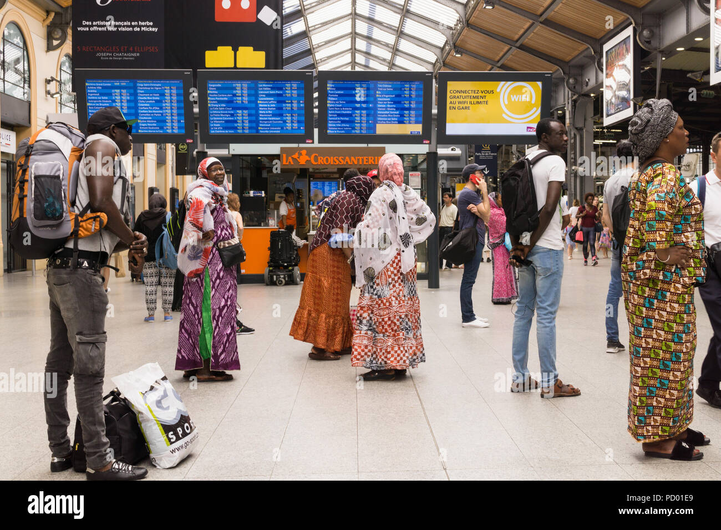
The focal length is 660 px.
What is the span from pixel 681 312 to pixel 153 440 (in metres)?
2.51

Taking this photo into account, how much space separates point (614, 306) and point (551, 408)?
86.1 inches

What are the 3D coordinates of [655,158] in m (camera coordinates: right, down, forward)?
(1.42, -0.52, 3.20)

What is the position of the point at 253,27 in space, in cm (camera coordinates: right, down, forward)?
(-201, -445, 1243)

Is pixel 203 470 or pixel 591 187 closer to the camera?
pixel 203 470

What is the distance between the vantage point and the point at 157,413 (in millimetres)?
3107

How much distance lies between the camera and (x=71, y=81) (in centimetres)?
1989

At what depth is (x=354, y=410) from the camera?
4062mm

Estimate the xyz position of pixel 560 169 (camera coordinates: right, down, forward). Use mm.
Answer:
(1255, -601, 4156)

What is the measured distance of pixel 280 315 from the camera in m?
8.27

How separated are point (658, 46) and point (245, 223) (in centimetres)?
1056

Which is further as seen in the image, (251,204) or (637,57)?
(637,57)

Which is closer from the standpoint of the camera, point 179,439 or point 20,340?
point 179,439

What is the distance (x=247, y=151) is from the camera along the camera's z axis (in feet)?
41.6

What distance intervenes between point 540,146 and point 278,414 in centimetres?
240

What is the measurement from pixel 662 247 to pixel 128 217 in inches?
96.9

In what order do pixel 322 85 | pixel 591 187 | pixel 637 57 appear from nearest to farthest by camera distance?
pixel 322 85 < pixel 637 57 < pixel 591 187

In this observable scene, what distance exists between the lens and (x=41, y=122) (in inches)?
705

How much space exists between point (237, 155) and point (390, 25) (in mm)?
13699

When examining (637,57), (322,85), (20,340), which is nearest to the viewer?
(20,340)

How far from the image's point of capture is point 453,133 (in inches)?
406

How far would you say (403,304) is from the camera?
16.0 feet

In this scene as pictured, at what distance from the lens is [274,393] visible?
177 inches
